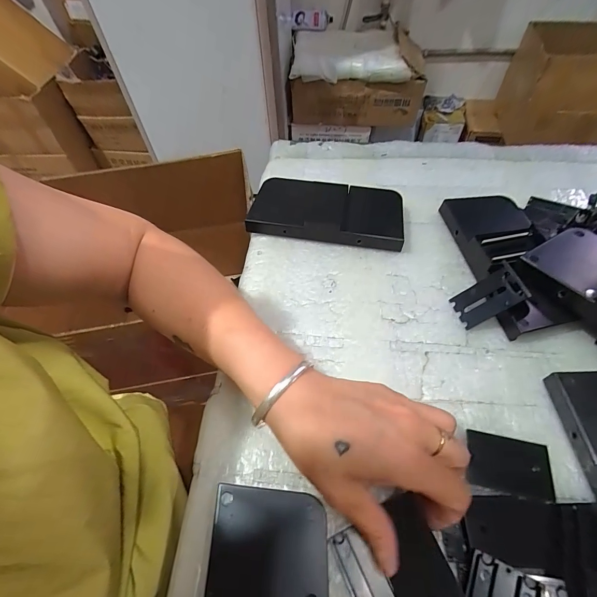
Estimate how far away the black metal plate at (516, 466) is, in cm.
23.7
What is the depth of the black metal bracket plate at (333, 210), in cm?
37.7
